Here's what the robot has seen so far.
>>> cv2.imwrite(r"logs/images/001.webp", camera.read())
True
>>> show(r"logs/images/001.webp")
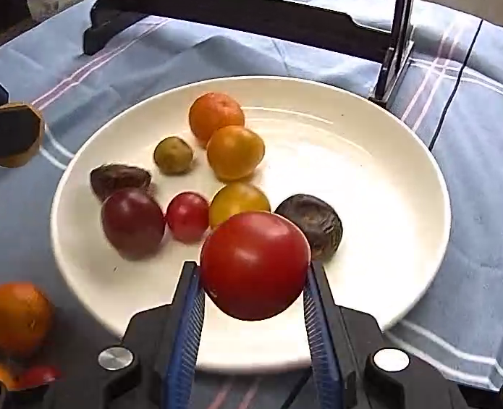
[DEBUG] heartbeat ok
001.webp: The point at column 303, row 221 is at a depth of 26.0 centimeters.
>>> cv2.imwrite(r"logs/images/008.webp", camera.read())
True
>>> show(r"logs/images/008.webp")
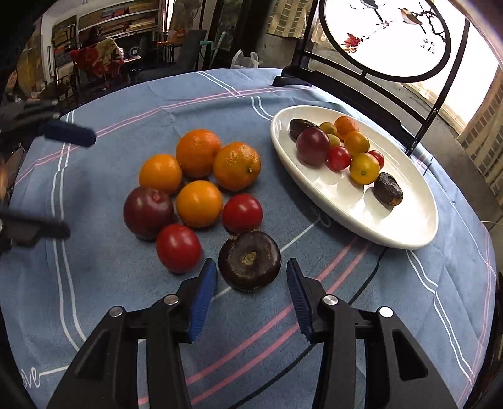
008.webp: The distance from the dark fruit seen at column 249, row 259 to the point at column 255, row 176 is 7.5 centimeters.
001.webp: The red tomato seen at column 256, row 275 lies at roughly 11.3 centimeters from the camera.
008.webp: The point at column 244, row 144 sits 16.3 centimeters from the camera.
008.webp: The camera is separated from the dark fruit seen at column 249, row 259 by 12.2 centimeters.
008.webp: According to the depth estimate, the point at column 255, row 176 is 16.5 centimeters from the camera.
